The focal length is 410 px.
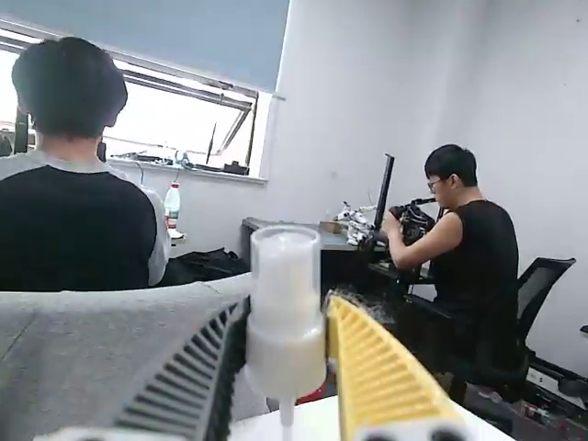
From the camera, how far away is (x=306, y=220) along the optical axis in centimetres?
351.4

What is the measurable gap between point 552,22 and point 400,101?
1265 mm

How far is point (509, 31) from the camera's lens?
10.350 feet

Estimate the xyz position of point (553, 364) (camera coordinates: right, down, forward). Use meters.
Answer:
(1.739, 0.966, 2.801)

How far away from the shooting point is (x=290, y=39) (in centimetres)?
309.5

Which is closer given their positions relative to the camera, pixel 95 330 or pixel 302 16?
pixel 95 330

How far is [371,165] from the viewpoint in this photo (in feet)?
12.32

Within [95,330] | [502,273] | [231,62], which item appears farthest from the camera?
[231,62]

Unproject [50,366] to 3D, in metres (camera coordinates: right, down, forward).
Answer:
(-0.273, 0.161, 0.462)

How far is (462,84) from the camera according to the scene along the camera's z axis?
3.46m

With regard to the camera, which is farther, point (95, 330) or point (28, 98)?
point (28, 98)

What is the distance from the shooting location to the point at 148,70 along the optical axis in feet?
8.71

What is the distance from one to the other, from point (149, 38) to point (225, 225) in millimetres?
1347

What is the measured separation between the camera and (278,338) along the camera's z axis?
11.2 cm

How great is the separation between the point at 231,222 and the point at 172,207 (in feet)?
3.28

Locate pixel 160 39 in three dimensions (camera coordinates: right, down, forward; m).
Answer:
(-0.840, -1.130, 2.585)

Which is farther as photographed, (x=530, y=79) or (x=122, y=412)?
(x=530, y=79)

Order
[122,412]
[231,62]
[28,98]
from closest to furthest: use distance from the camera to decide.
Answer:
[122,412]
[28,98]
[231,62]

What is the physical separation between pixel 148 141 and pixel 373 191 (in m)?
2.01

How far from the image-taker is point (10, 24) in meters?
2.20

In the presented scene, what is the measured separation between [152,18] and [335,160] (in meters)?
1.73

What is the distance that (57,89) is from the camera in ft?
2.50

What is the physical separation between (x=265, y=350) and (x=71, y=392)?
477mm
